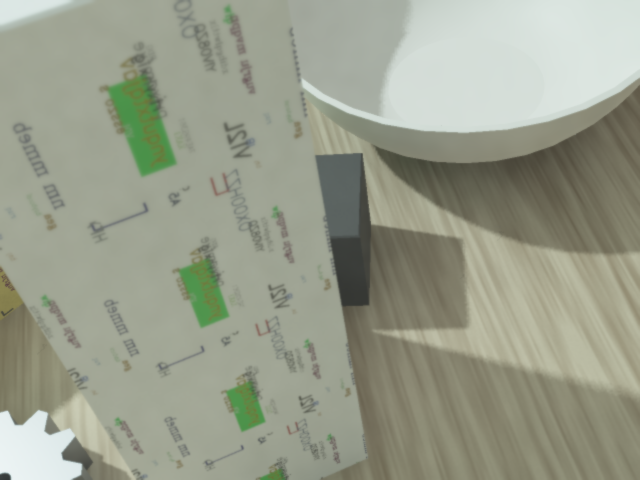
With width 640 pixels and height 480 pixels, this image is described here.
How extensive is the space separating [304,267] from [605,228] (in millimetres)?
179

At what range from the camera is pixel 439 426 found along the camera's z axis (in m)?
0.308

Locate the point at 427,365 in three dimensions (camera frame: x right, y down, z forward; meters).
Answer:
(0.039, 0.045, 0.325)

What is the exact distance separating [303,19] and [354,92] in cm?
4.1

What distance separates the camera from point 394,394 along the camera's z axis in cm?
31.9

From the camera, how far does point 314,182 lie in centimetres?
20.0

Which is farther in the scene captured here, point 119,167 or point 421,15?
point 421,15

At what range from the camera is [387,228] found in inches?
14.52

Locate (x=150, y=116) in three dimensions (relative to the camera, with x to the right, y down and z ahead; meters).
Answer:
(-0.032, -0.023, 0.170)

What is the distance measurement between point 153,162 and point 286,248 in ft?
0.149

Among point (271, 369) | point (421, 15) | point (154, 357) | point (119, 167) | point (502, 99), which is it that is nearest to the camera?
point (119, 167)

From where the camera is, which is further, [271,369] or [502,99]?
[502,99]

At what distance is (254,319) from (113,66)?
86 mm

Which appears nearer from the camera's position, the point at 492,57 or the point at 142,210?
the point at 142,210

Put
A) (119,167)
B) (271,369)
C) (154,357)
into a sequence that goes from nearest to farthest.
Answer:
(119,167) → (154,357) → (271,369)

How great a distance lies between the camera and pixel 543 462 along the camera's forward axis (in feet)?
0.969

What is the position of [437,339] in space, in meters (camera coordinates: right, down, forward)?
(0.043, 0.037, 0.331)

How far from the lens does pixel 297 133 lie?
0.188 m

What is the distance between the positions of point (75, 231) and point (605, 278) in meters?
0.223

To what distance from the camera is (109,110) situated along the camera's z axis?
0.166 m

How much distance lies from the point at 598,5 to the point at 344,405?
23.8 centimetres

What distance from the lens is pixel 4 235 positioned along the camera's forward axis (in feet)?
0.579

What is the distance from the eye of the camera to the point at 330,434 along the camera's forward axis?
0.282m
